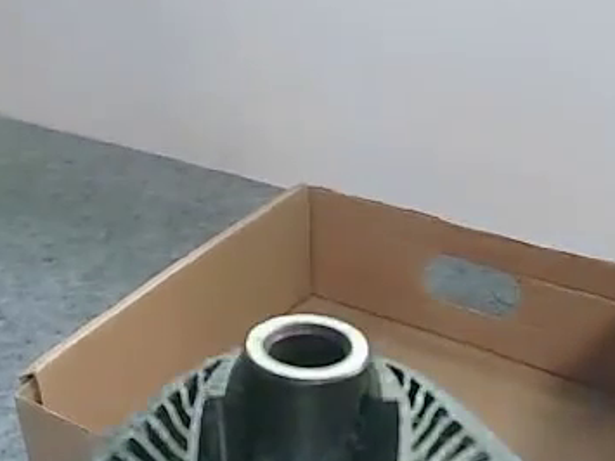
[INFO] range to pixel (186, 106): 53.3cm.
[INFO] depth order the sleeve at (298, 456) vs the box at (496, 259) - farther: The box.
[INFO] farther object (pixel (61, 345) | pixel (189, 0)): Pixel (189, 0).
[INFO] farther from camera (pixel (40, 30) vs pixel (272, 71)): Pixel (40, 30).
